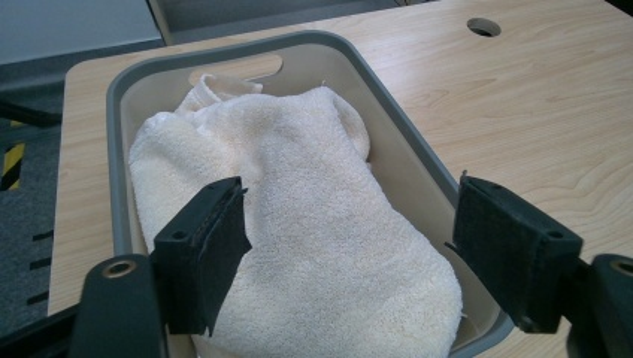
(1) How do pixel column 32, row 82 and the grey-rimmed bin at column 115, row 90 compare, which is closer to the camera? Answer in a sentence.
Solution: Comparing pixel column 32, row 82 with the grey-rimmed bin at column 115, row 90, the nearer to the camera is the grey-rimmed bin at column 115, row 90.
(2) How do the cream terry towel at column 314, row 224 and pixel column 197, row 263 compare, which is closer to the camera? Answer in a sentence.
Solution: Comparing the cream terry towel at column 314, row 224 with pixel column 197, row 263, the nearer to the camera is pixel column 197, row 263.
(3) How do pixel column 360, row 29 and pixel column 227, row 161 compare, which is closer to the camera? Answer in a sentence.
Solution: Comparing pixel column 360, row 29 with pixel column 227, row 161, the nearer to the camera is pixel column 227, row 161.
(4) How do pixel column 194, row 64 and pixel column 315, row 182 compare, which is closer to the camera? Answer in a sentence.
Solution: Comparing pixel column 194, row 64 with pixel column 315, row 182, the nearer to the camera is pixel column 315, row 182.
